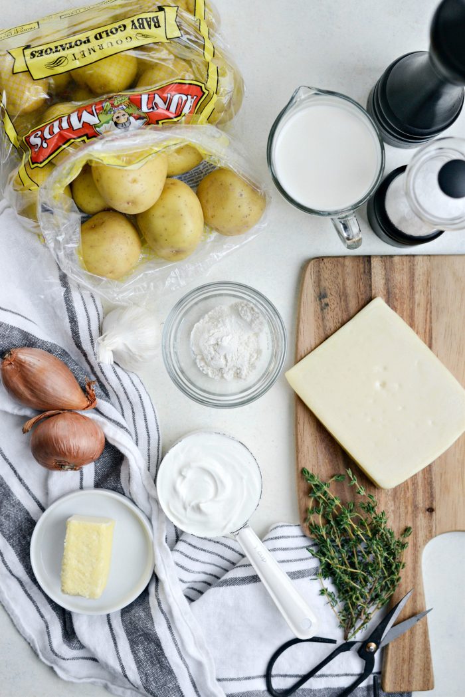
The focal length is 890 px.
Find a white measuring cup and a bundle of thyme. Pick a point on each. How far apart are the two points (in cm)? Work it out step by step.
White measuring cup: pixel (226, 510), depth: about 66.2 cm
Bundle of thyme: pixel (353, 551), depth: about 66.2 cm
Gap across the image: about 9.9 cm
Depth gap = 66.2 - 66.2 = 0.0 cm
Total distance = sqrt(gap across the image^2 + depth gap^2) = sqrt(9.9^2 + 0.0^2) = 9.9 cm
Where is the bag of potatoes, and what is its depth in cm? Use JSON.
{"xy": [149, 210], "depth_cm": 60.9}
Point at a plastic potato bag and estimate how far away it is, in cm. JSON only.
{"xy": [131, 160], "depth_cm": 58.2}
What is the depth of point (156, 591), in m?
0.661
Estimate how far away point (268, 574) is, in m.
0.649
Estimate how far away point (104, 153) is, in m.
0.581
